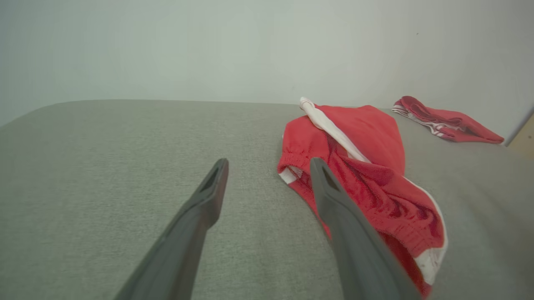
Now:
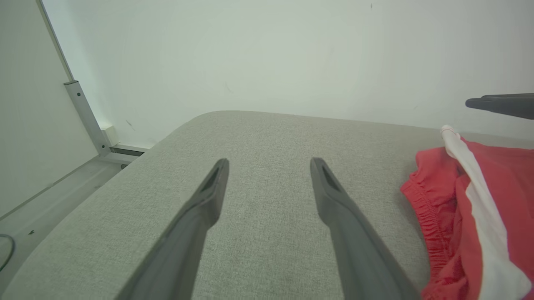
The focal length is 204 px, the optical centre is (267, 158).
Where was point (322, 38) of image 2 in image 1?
[188, 14]
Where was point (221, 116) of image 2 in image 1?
[63, 107]
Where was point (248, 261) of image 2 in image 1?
[51, 290]
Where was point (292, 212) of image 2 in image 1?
[125, 213]
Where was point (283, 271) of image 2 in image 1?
[99, 290]
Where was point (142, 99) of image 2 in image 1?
out of view
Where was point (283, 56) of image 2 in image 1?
[146, 33]
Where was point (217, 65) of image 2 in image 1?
[60, 43]
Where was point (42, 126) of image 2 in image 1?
out of view
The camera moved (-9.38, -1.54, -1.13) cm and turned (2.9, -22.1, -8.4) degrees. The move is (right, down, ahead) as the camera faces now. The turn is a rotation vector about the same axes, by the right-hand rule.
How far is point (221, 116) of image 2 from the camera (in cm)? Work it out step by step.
Same point in image 1: (63, 107)
Lens distortion: too large to triangulate
Estimated depth ≈ 50.5 cm
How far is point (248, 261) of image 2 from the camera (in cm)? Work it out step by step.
Same point in image 1: (51, 290)
Lens distortion: too large to triangulate
Estimated depth ≈ 20.1 cm
